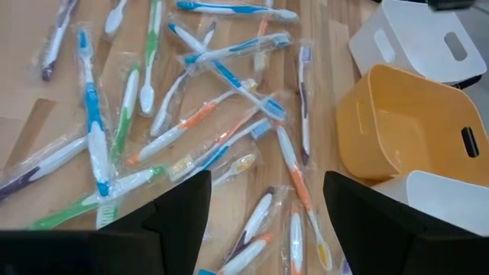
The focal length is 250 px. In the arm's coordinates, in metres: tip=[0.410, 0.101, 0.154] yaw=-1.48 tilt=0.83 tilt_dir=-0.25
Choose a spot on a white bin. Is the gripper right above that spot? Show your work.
White bin: at (399, 38)
Going straight down, the gripper lands at: (200, 217)
Error right in the picture ~ 0.253 m
Error up in the picture ~ 0.244 m
Picture right, in the arm's axes = (cos(yaw), sin(yaw)) = (cos(-1.48), sin(-1.48)) = (0.091, -0.996)
Picture up, in the arm's axes = (-sin(yaw), cos(yaw)) = (0.996, 0.091)
Move = error right * picture right + error up * picture up = 0.253 * (0.091, -0.996) + 0.244 * (0.996, 0.091) = (0.266, -0.230) m
New position = tip + move = (0.410, 0.101) + (0.266, -0.230) = (0.676, -0.129) m
Length of the move = sqrt(0.266**2 + (-0.230)**2) = 0.352 m
Lined up (within 0.02 m)? 0.352 >= 0.02, so no
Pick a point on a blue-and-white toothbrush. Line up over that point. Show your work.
Blue-and-white toothbrush: at (97, 141)
Going straight down, the gripper lands at: (200, 217)
Error right in the picture ~ -0.102 m
Error up in the picture ~ 0.060 m
Picture right, in the arm's axes = (cos(yaw), sin(yaw)) = (cos(-1.48), sin(-1.48)) = (0.091, -0.996)
Picture up, in the arm's axes = (-sin(yaw), cos(yaw)) = (0.996, 0.091)
Move = error right * picture right + error up * picture up = -0.102 * (0.091, -0.996) + 0.060 * (0.996, 0.091) = (0.050, 0.107) m
New position = tip + move = (0.410, 0.101) + (0.050, 0.107) = (0.460, 0.208) m
Length of the move = sqrt(0.050**2 + 0.107**2) = 0.118 m
Lined up before moving (within 0.02 m)? 0.118 >= 0.02, so no
